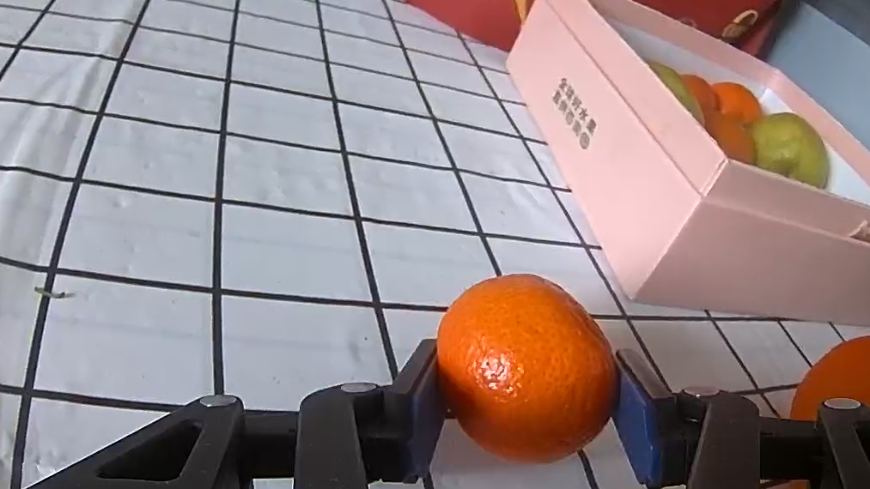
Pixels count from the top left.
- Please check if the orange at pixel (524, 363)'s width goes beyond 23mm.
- yep
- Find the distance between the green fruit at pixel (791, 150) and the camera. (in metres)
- 0.361m
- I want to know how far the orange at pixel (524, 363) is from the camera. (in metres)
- 0.126m
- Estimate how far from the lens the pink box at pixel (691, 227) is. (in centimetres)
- 22.6cm
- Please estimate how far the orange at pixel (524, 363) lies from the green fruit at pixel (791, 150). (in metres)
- 0.292m
